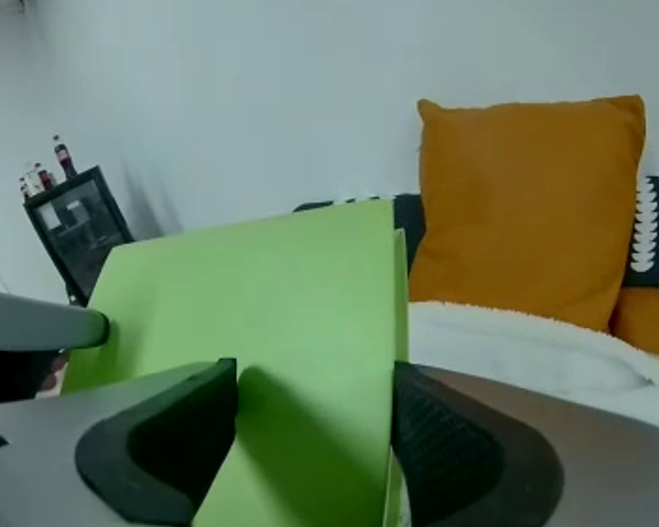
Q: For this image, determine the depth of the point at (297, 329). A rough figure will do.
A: About 11 cm from the camera.
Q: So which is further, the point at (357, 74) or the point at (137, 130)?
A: I think the point at (137, 130).
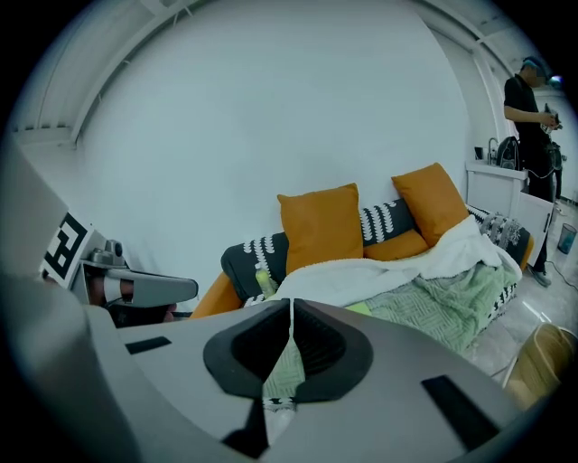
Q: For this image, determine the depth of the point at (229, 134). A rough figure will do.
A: About 60 cm from the camera.
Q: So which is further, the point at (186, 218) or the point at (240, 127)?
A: I think the point at (186, 218).
